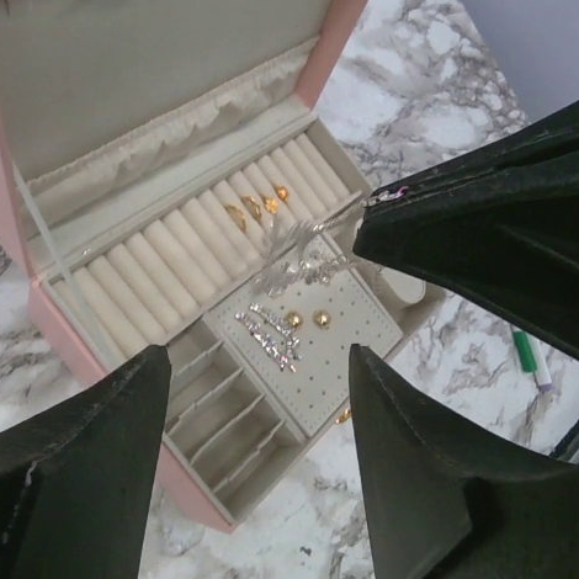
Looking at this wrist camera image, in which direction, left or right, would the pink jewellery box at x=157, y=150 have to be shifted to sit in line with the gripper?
right
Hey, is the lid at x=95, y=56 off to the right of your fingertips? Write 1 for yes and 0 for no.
0
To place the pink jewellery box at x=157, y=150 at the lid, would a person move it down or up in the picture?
up
